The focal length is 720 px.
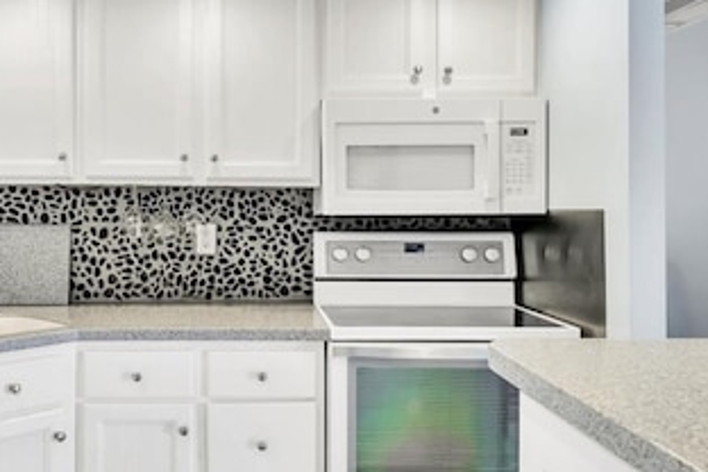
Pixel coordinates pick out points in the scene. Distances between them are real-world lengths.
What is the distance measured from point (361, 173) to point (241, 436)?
1.01 meters

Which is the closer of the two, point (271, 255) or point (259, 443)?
point (259, 443)

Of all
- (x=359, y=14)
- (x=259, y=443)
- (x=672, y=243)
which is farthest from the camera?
(x=672, y=243)

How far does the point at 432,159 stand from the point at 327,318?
0.70m

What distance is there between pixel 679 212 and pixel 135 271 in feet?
10.9

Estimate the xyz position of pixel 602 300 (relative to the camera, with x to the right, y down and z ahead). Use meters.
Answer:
(0.73, 0.19, 2.29)

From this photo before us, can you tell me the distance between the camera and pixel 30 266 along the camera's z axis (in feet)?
8.75

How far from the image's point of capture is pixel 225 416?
223 centimetres

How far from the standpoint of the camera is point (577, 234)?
2.47 meters

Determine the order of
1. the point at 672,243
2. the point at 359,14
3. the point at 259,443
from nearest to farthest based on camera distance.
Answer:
1. the point at 259,443
2. the point at 359,14
3. the point at 672,243

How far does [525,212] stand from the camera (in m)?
2.68

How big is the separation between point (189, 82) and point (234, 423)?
121cm

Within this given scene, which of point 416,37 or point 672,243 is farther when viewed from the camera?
point 672,243

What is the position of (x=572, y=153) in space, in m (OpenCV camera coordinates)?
(0.71, -0.28, 2.50)

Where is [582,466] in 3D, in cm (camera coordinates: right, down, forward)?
(29, 30, 100)

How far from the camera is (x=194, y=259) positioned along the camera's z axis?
2.83 m

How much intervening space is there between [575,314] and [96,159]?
1.72 m

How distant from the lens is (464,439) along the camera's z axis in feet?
7.57

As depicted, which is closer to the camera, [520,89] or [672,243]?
[520,89]

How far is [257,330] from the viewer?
2234mm

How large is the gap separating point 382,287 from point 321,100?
2.44 feet

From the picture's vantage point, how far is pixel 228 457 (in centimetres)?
224

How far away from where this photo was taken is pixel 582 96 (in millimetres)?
2428
